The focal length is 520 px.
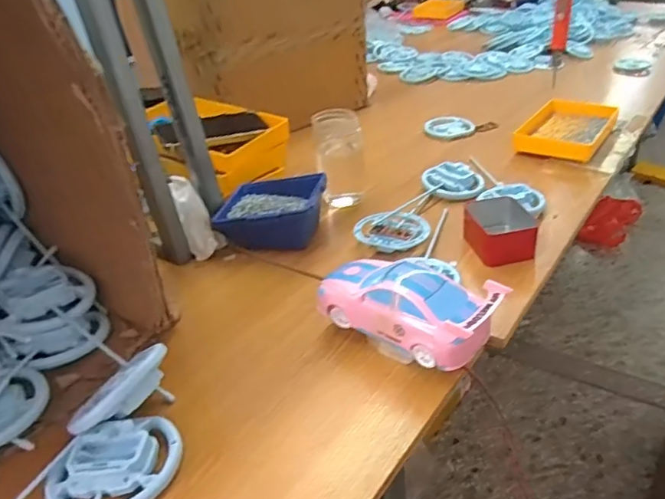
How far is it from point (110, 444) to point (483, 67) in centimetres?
124.2

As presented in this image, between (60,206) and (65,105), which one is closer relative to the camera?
(65,105)

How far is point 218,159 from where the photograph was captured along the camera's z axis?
0.82m

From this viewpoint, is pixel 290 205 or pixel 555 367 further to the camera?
pixel 555 367

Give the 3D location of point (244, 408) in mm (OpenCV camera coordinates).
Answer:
(-87, 161, 528)

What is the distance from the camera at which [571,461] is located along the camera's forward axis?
115.7 centimetres

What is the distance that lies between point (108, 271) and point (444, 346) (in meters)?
0.40

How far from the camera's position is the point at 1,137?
0.65 metres

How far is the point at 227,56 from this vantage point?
3.289 ft

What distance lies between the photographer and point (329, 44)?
109.9cm

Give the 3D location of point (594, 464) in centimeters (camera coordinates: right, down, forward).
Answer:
(64.7, 52.9, 114.1)

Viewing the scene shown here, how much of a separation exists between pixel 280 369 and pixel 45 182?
332mm

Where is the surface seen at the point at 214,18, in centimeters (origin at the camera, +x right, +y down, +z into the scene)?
(-18.7, -38.1, 96.4)

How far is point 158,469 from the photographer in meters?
0.47

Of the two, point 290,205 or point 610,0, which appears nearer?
point 290,205

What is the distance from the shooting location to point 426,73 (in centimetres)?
138.2

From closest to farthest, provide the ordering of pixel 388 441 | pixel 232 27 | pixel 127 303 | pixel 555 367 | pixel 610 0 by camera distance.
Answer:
pixel 388 441, pixel 127 303, pixel 232 27, pixel 555 367, pixel 610 0

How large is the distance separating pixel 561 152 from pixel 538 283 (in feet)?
1.12

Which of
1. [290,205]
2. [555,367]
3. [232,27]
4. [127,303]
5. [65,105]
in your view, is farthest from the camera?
[555,367]

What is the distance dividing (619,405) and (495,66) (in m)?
0.97

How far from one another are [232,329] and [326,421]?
18.9cm

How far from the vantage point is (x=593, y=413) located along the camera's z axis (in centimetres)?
126.1

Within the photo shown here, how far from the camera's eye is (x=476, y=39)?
167.8 centimetres
